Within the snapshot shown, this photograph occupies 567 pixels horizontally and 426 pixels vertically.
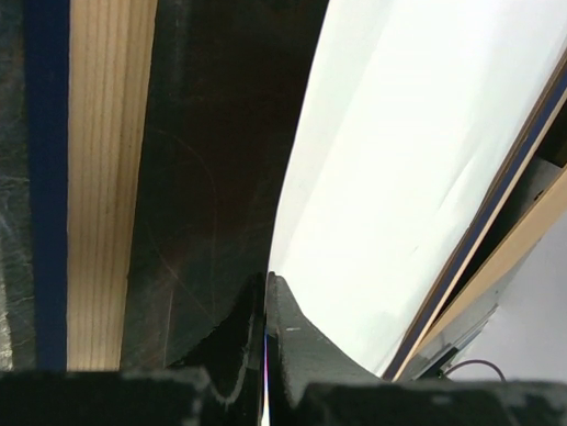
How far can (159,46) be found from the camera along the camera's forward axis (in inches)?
4.19

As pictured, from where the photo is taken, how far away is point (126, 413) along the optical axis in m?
0.031

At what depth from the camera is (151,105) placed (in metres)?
0.114

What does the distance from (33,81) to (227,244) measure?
0.092m

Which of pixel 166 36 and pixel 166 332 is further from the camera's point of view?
pixel 166 332

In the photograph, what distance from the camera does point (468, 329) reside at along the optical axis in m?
0.860

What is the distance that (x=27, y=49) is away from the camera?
0.086 m

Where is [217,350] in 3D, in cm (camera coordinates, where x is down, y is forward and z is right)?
(2.5, 8.5, -1.2)

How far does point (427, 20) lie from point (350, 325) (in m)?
0.201

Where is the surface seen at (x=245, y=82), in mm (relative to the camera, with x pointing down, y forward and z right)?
(-36, 132, -11)

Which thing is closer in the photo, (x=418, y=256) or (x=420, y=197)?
(x=420, y=197)

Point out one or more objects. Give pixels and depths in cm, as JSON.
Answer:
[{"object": "white sheet", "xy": [437, 124], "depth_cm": 23.9}]

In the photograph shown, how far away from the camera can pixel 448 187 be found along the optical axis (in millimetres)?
301

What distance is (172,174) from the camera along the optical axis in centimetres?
13.1

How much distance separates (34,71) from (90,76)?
1.5 centimetres

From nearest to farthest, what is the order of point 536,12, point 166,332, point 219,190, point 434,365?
1. point 219,190
2. point 166,332
3. point 536,12
4. point 434,365

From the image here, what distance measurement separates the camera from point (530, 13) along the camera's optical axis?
24.2cm

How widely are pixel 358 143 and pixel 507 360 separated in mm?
989
